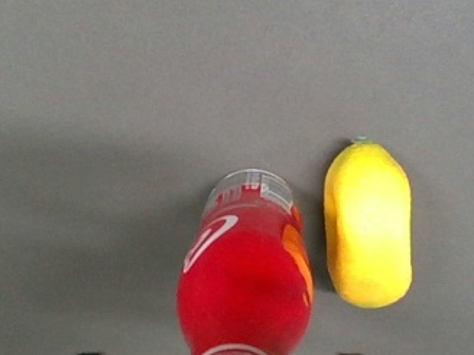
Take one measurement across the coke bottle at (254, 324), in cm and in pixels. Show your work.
Real span ~ 4.3 cm
Opposite edges: (179, 315), (303, 330)
Apparent span = sqrt((303 - 179)**2 + (330 - 315)**2) = 125 px
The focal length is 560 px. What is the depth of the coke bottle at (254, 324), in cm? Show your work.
Distance from the camera = focal length * real span / apparent span = 560 * 4.3 / 125 = 19.3 cm
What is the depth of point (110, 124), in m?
0.297
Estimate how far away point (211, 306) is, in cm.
17.9
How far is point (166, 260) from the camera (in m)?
0.315
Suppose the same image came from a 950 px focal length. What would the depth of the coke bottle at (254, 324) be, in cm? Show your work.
Distance from the camera = focal length * real span / apparent span = 950 * 4.3 / 125 = 32.7 cm
